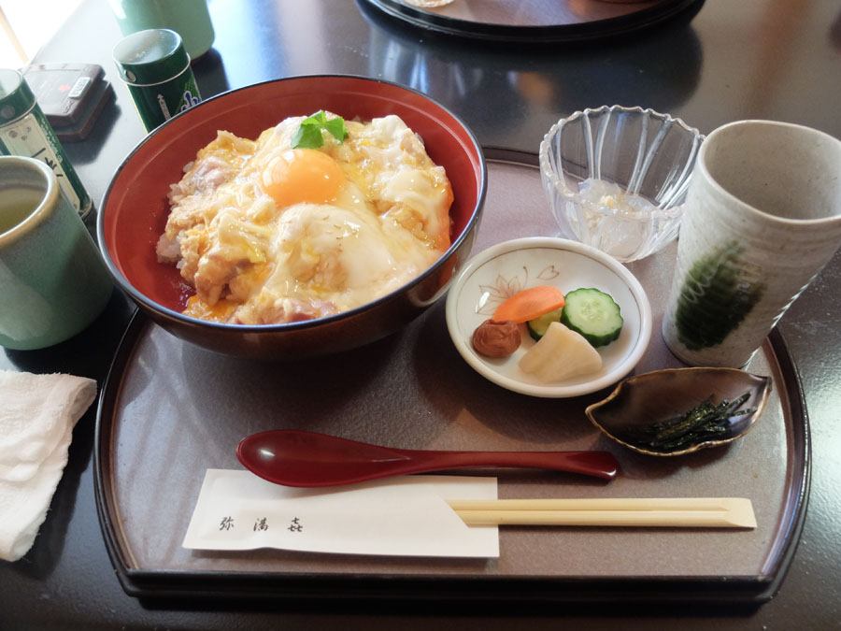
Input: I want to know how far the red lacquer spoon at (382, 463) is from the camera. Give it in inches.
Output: It's about 14.7in away.
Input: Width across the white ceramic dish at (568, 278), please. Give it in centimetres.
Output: I'd estimate 11.5cm.
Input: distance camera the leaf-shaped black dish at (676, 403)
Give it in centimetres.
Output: Close to 38.7cm.
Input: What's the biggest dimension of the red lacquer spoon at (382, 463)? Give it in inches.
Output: Around 7.1in long.
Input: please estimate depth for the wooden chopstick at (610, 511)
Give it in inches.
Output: The camera is 14.0in from the wooden chopstick at (610, 511).
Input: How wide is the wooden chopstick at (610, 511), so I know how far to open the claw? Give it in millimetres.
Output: Around 11mm across.
